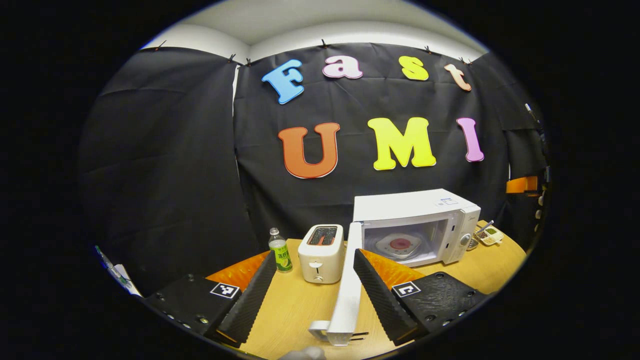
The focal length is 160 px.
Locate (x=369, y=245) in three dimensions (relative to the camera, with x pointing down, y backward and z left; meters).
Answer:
(0.268, -0.528, -0.183)

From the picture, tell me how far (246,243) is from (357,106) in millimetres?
1003

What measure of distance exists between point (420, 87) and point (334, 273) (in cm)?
109.0

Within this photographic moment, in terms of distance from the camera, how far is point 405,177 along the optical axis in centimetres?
70.3

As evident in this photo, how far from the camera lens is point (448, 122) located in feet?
2.020

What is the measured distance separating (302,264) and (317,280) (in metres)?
0.081

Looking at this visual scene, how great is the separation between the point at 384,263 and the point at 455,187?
86.5cm

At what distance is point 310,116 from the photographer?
0.738 metres

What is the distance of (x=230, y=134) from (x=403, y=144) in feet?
2.889

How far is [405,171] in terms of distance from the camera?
0.701 meters

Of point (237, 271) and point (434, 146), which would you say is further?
point (434, 146)

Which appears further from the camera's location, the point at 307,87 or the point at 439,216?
the point at 307,87

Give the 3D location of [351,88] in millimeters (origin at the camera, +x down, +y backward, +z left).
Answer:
(-553, -692, -167)

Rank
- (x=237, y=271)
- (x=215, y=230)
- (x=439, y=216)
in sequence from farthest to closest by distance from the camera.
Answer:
(x=215, y=230), (x=439, y=216), (x=237, y=271)

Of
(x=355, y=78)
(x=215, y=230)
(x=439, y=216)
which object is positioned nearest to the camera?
(x=439, y=216)

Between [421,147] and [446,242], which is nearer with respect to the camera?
[446,242]

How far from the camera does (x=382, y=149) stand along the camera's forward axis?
0.709m

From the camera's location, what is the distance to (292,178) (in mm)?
767

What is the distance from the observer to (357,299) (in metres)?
0.143

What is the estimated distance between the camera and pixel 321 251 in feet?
1.287

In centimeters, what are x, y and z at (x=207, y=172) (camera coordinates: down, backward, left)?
(-5.1, -59.9, 51.5)

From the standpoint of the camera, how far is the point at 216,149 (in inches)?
25.15

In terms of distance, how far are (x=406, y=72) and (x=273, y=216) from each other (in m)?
1.222
